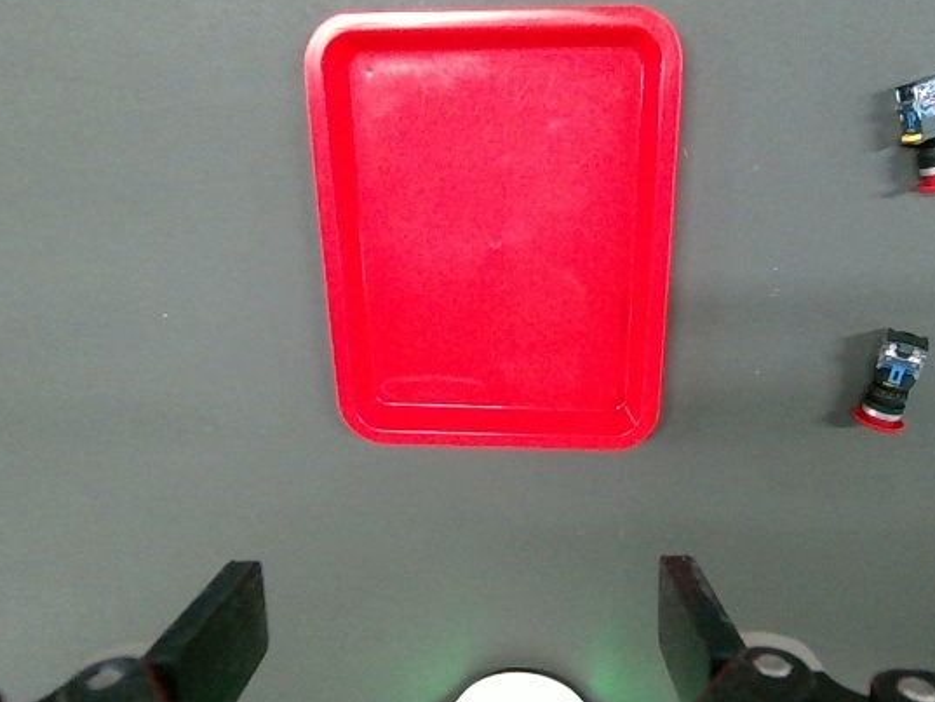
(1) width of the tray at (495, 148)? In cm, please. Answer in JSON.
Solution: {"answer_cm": 26.7}
